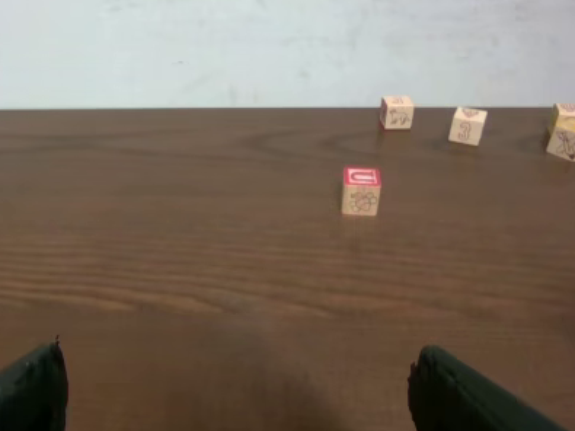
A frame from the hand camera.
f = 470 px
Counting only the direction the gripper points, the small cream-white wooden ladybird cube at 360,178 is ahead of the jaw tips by 294 mm.
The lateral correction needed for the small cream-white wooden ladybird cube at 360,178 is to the right.
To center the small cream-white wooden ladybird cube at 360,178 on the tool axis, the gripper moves 101 mm right and 83 mm down.
